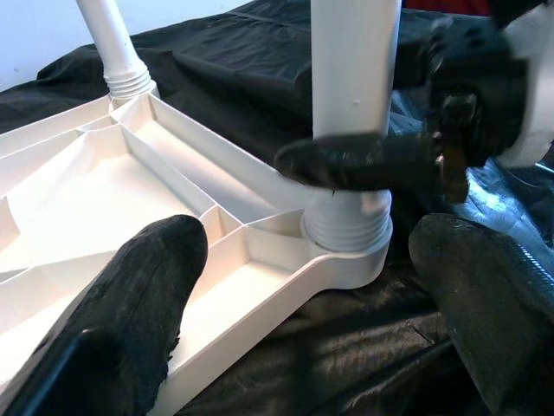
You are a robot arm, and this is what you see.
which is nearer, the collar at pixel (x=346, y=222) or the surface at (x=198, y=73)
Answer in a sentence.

Looking at the collar at pixel (x=346, y=222) and the surface at (x=198, y=73), the camera sits closer to the collar at pixel (x=346, y=222).

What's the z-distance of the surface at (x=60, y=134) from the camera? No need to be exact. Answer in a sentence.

The distance from the camera to the surface at (x=60, y=134) is 332 mm.

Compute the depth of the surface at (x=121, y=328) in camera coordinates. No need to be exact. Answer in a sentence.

The camera's distance to the surface at (x=121, y=328) comes out to 59 mm.

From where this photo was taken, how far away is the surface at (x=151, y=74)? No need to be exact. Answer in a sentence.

In this image, the depth of the surface at (x=151, y=74) is roughly 496 mm.

